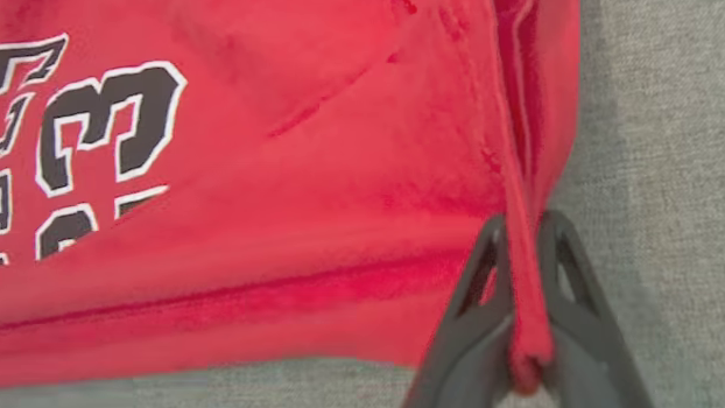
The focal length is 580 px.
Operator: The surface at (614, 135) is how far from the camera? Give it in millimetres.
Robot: 135 millimetres.
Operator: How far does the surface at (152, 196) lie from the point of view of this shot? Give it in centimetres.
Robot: Somewhere near 21.8 centimetres.
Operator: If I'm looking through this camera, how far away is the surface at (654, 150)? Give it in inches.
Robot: Roughly 5.1 inches from the viewpoint.
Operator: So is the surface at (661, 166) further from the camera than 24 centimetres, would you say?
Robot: nope
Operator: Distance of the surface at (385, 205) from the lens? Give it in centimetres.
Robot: I'd say 16.1 centimetres.
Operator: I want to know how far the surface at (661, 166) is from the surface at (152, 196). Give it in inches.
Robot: About 6.6 inches apart.
